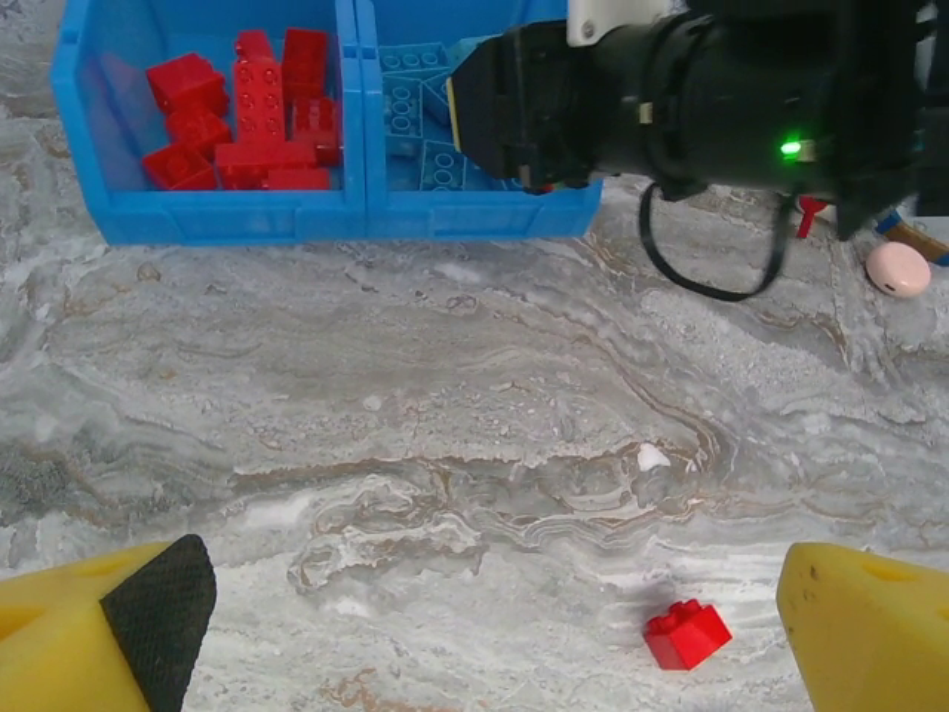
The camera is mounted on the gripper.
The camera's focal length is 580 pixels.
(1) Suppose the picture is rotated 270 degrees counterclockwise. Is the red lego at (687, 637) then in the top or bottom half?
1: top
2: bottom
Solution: 2: bottom
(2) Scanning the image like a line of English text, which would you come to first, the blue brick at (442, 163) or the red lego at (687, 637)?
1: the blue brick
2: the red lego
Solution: 1: the blue brick
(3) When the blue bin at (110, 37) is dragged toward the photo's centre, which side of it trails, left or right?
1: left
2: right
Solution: 1: left
